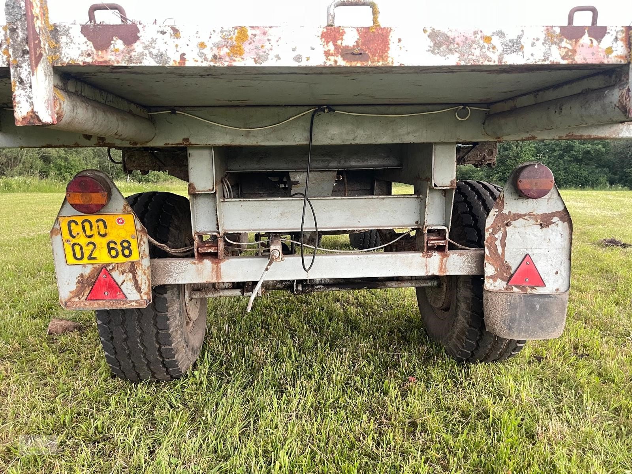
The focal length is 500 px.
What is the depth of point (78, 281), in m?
1.827
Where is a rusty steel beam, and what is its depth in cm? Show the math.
Location: (320, 267)
Edge pixels: (151, 272), (482, 262)
Size in pixels = √((482 − 151)² + (272 − 262)²) = 331 px
Real size ≈ 127.3 cm
Distance = focal length × real size ÷ size in pixels = 500 × 127.3 ÷ 331 = 192.3 cm
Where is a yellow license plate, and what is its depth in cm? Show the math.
Location: (99, 239)
Edge pixels: (62, 237), (138, 240)
Size in pixels = √((138 − 62)² + (240 − 237)²) = 76 px
Real size ≈ 27.2 cm
Distance = focal length × real size ÷ size in pixels = 500 × 27.2 ÷ 76 = 178.9 cm
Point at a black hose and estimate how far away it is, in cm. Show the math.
Location: (306, 198)
Edge pixels: (305, 270), (316, 109)
Size in pixels = √((316 − 305)² + (270 − 109)²) = 161 px
Real size ≈ 64.6 cm
Distance = focal length × real size ÷ size in pixels = 500 × 64.6 ÷ 161 = 200.6 cm
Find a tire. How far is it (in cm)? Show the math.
Location: (168, 309)
Edge pixels: (147, 378), (170, 194)
Size in pixels = √((170 − 147)² + (378 − 194)²) = 185 px
Real size ≈ 76.6 cm
Distance = focal length × real size ÷ size in pixels = 500 × 76.6 ÷ 185 = 207.0 cm
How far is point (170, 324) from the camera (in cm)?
204.7
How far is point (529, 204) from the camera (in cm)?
187.0
